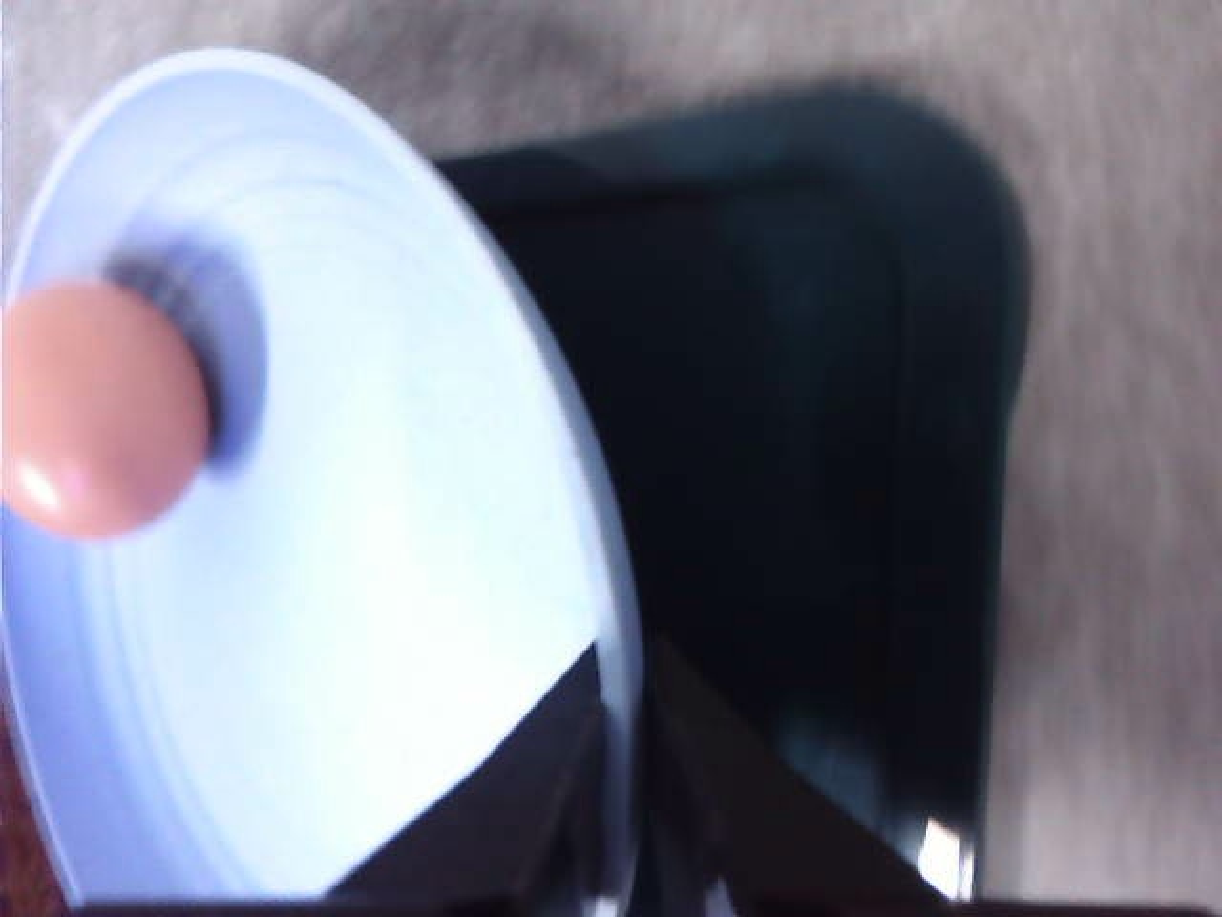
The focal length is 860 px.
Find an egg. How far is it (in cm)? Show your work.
Position in the image: (96, 434)
Opposite edges: (105, 281), (105, 535)
Apparent size = 535 − 281 = 254 px
True size ≈ 5.1 cm
Distance = focal length × true size / apparent size = 860 × 5.1 / 254 = 17.3 cm
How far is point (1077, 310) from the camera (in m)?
0.101
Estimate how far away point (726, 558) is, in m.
0.127
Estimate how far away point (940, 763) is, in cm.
11.1
